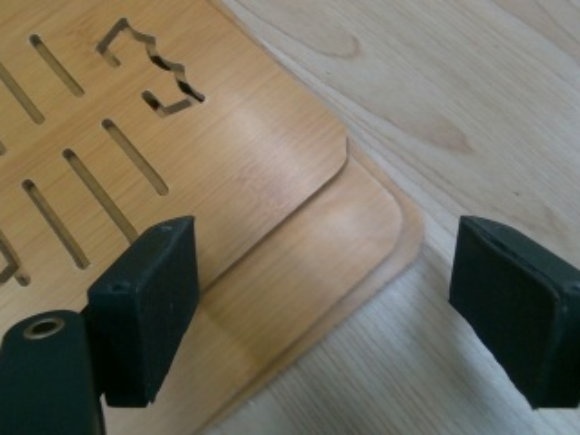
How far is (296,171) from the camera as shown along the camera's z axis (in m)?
0.118

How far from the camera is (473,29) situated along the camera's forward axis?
0.137 m

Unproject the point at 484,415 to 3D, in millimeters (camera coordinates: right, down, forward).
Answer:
(51, 52, 101)

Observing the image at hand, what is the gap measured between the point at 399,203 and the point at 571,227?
5.0 cm

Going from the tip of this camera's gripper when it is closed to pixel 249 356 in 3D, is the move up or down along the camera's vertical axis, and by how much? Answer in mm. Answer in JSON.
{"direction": "down", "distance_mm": 30}

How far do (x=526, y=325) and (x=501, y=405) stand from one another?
47mm

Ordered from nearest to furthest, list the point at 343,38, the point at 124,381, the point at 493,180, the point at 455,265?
1. the point at 124,381
2. the point at 455,265
3. the point at 493,180
4. the point at 343,38

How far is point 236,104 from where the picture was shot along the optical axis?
0.417 ft

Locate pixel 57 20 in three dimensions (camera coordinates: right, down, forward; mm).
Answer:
(-87, -73, 146)

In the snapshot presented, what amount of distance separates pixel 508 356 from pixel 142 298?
67 millimetres

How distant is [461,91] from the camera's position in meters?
0.130

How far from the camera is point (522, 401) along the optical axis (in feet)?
0.334

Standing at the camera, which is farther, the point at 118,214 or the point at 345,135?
the point at 345,135

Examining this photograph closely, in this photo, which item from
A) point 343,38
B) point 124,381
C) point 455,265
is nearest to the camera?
point 124,381

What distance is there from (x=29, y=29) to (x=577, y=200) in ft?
0.643

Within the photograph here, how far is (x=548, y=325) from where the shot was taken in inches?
2.49

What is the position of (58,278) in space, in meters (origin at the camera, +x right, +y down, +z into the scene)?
(-0.057, 0.015, 0.098)

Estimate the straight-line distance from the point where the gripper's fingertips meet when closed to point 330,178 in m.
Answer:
0.019

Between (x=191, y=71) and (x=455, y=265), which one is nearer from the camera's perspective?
(x=455, y=265)

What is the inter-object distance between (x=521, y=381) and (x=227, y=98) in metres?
0.109

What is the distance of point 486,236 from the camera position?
0.264 feet

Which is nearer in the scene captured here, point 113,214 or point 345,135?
point 113,214

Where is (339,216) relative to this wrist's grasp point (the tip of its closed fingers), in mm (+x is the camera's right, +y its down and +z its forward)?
(5, -7, 1)

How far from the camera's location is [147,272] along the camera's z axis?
6.8cm

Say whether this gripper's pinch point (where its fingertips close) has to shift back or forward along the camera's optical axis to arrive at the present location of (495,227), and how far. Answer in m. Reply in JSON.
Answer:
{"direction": "back", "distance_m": 0.028}

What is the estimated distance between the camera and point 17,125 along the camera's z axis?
12.8 centimetres

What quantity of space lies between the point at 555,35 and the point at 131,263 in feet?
0.503
